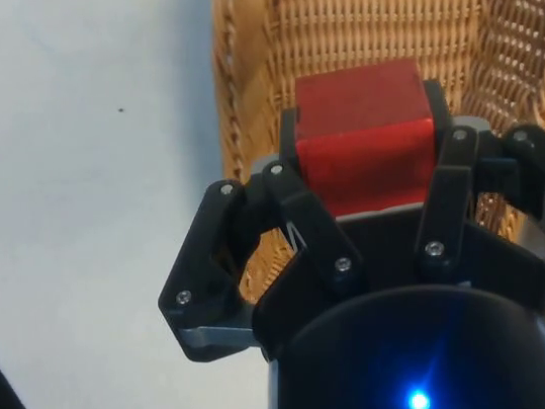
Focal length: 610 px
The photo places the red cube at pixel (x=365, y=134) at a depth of 183 mm.
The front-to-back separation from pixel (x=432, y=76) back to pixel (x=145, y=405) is 227 mm.
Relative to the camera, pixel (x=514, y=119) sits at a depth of 380 mm.
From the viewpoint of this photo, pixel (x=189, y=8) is 364 mm away.
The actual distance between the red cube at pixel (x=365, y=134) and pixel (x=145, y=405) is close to 524 mm.
